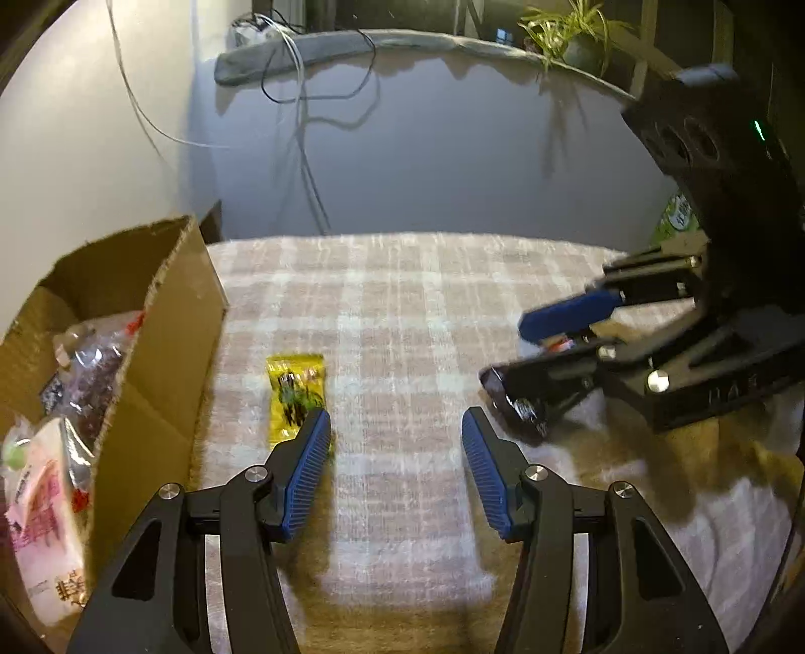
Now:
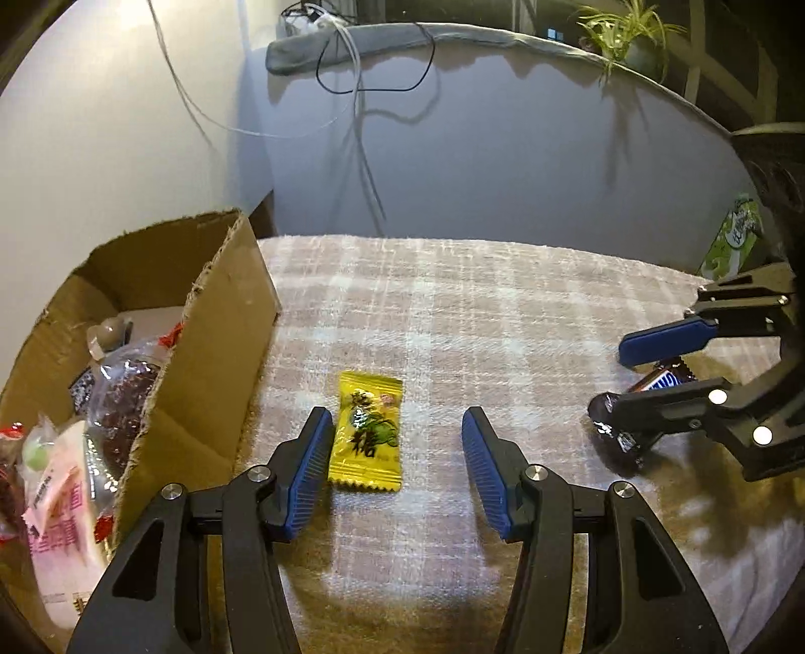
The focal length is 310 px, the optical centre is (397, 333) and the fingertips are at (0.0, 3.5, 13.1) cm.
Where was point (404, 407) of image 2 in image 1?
[337, 380]
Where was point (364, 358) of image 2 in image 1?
[301, 341]
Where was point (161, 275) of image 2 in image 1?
[119, 282]
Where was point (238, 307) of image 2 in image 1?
[191, 302]
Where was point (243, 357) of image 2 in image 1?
[196, 347]
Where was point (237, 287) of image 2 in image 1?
[189, 283]
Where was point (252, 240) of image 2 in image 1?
[201, 244]
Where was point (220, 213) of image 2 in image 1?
[172, 220]
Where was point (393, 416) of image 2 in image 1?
[317, 387]
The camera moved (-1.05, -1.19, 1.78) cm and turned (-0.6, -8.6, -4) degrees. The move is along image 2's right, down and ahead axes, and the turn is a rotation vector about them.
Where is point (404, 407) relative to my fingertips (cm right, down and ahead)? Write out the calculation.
In image 1: (337, 380)
Lens distortion: small
With the camera's turn undone = (337, 380) rotated by (0.6, 8.6, 4) degrees = (381, 373)
Parallax in y = 373 - 407 = -34 px
Pixels from centre = 373 - 333 = 40 px
Depth = (focal length · move down - pixels from centre · move ahead) / parallax = (310 · (-1.19) - 40 · 1.78) / (-34) = (-368.9 - 71.2) / (-34) = -440.1 / (-34) = 12.9 cm
Right of the camera = (x - centre x) · depth / focal length = (404 - 397) · 12.9 / 310 = 0.3 cm
Down from the camera = (y - centre y) · depth / focal length = (407 - 333) · 12.9 / 310 = 3.1 cm
Offset = (right, down, depth) - fingertips = (0.3, 3.1, 12.9) - (0.0, 3.5, 13.1) = (0.3, -0.4, -0.2) cm
Would the fingertips close on that exact spot? yes
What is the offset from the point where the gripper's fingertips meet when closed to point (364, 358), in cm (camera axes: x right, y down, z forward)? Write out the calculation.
In image 1: (301, 341)
Lens distortion: small
With the camera's turn undone = (301, 341) rotated by (0.6, 8.6, 4) degrees = (350, 333)
Parallax in y = 333 - 358 = -25 px
Pixels from centre = 333 - 333 = 0 px
Depth = (focal length · move down - pixels from centre · move ahead) / parallax = (310 · (-1.19) - 0 · 1.78) / (-25) = (-368.9 - 0) / (-25) = -368.9 / (-25) = 14.8 cm
Right of the camera = (x - centre x) · depth / focal length = (364 - 397) · 14.8 / 310 = -1.6 cm
Down from the camera = (y - centre y) · depth / focal length = (358 - 333) · 14.8 / 310 = 1.2 cm
Offset = (right, down, depth) - fingertips = (-1.6, 1.2, 14.8) - (0.0, 3.5, 13.1) = (-1.6, -2.3, 1.7) cm
Would the fingertips close on that exact spot? no
